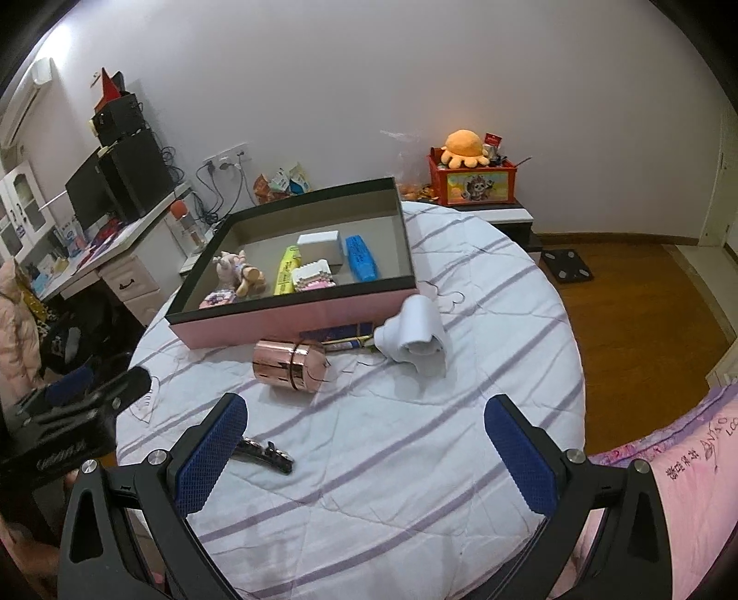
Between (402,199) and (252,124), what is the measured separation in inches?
29.04

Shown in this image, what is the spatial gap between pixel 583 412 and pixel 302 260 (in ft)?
1.13

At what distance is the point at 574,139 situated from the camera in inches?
34.90

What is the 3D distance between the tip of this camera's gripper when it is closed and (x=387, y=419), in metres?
0.09

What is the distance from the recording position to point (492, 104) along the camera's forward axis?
2.805ft

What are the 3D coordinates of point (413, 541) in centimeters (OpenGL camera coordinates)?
(3.3, -14.8, -14.3)

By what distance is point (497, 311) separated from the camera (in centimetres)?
25.8

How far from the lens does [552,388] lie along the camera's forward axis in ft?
0.63

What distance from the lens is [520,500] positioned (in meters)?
0.14

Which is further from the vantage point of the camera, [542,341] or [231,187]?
[231,187]

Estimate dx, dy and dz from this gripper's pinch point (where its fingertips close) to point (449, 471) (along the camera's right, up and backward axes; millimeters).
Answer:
(59, -72, -43)

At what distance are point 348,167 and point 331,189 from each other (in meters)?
0.85

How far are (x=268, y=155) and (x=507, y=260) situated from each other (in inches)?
46.08

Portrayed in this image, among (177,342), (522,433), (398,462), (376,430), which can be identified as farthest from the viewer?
(177,342)

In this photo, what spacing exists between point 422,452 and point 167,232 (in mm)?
1296

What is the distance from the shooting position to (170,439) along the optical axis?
0.22m

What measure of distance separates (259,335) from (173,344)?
0.490 ft

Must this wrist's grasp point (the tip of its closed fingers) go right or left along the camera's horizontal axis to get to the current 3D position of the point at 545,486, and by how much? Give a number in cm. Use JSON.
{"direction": "right", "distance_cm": 5.0}

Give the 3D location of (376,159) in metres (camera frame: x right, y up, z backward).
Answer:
(0.053, 0.674, -1.094)

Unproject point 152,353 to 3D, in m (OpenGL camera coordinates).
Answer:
(-0.295, -0.051, -0.315)

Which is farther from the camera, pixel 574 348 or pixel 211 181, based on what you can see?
pixel 211 181

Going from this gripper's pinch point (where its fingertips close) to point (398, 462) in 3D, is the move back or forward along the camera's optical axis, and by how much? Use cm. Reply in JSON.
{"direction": "forward", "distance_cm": 5.6}

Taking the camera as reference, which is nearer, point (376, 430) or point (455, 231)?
point (376, 430)

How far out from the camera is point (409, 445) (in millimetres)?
192

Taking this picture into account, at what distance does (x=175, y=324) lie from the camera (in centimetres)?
27.8

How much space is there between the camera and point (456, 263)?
1.032ft

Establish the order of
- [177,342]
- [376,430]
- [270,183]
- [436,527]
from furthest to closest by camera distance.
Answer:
1. [270,183]
2. [177,342]
3. [376,430]
4. [436,527]
